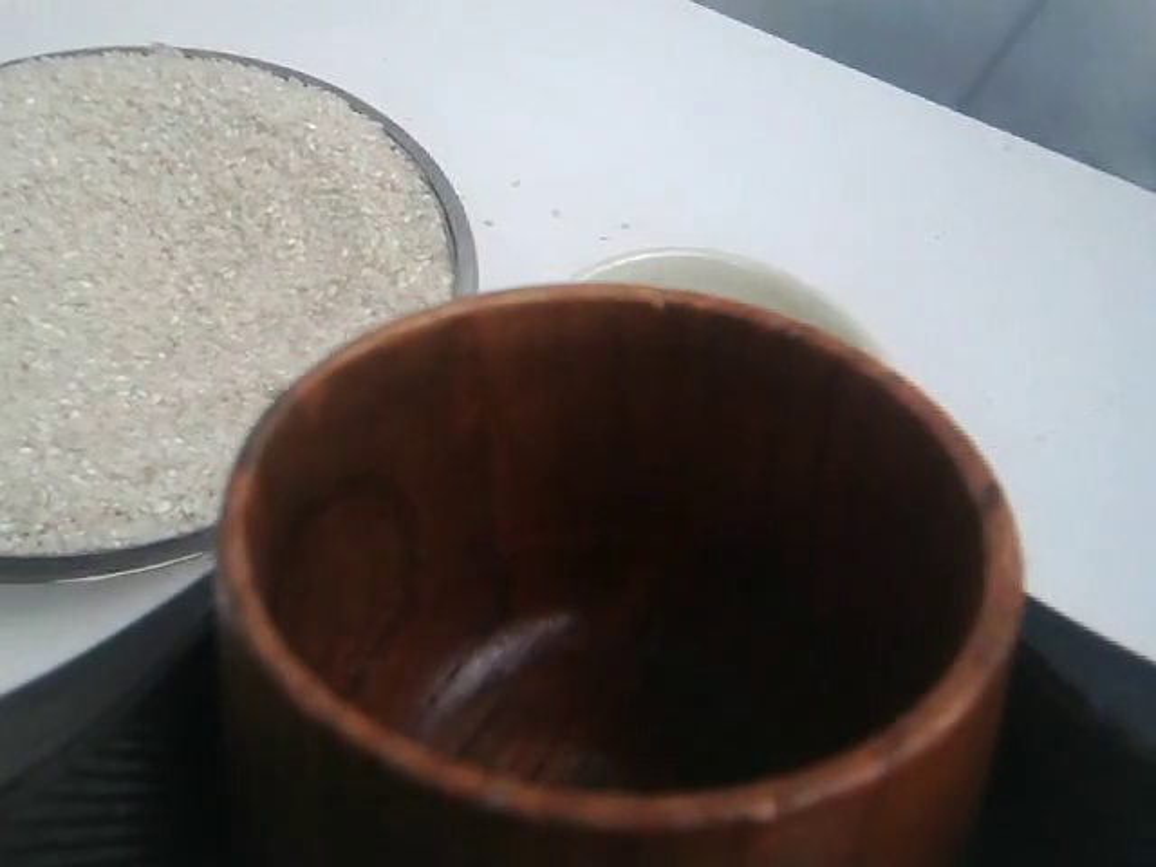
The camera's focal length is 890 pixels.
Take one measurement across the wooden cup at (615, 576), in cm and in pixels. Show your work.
Physical span: about 7.0 cm
Opposite edges: (217, 576), (1019, 576)
Apparent span = 1019 - 217 = 802 px
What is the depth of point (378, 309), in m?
0.309
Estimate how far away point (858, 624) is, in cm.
10.7
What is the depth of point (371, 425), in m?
0.102
